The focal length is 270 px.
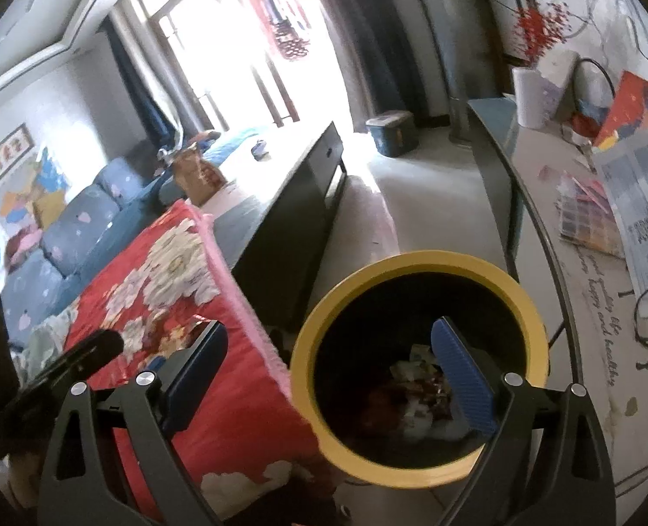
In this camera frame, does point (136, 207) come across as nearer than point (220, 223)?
No

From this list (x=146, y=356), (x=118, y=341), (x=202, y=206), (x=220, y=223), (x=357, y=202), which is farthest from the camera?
(x=357, y=202)

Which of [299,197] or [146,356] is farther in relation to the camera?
[299,197]

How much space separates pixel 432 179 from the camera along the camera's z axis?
1.310 m

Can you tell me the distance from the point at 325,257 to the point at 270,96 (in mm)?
1817

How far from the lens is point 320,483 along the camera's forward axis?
202mm

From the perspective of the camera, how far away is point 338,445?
0.202 metres

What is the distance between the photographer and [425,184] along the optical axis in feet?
4.286

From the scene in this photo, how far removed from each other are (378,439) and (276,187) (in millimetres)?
808

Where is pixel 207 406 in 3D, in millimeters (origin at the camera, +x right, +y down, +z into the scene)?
(-109, 135, 208)

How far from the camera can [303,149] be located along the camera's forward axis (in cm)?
110.0

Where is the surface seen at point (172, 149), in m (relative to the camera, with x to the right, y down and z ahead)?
(-1.555, -1.146, 2.242)

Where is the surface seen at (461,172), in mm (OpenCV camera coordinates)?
(746, -484, 1257)

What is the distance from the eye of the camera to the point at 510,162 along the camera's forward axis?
507 mm

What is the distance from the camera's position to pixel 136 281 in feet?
1.536

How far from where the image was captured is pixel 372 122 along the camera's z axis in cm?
159.0

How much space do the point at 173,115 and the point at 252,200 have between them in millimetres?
2184

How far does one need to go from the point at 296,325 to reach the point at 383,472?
2.669 ft

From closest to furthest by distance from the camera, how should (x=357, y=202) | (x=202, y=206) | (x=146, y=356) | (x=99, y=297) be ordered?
(x=146, y=356), (x=99, y=297), (x=202, y=206), (x=357, y=202)

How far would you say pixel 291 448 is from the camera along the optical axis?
0.177 meters

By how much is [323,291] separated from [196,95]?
2.553 m

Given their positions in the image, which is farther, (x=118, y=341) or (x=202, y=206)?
(x=202, y=206)

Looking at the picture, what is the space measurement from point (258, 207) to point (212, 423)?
713mm
